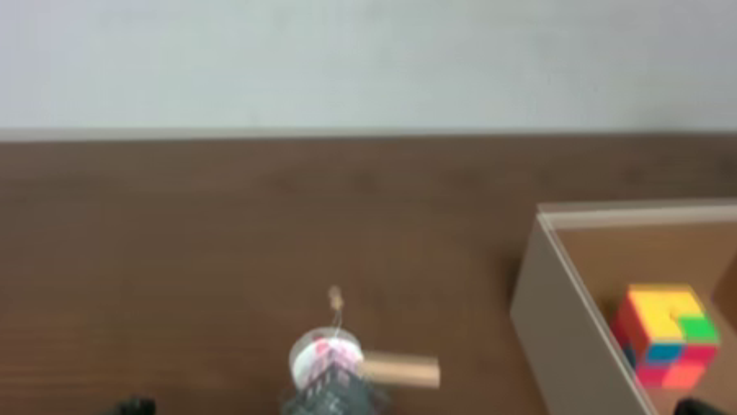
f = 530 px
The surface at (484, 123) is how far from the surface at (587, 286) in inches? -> 12.0 in
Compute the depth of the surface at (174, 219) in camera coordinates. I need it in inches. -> 19.9 in
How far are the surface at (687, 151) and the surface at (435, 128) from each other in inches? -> 12.5 in
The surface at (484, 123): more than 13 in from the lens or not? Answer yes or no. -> Yes
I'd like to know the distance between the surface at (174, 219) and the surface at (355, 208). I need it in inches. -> 6.7 in
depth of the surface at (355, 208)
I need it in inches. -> 20.7 in
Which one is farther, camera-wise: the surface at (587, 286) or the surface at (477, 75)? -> The surface at (477, 75)
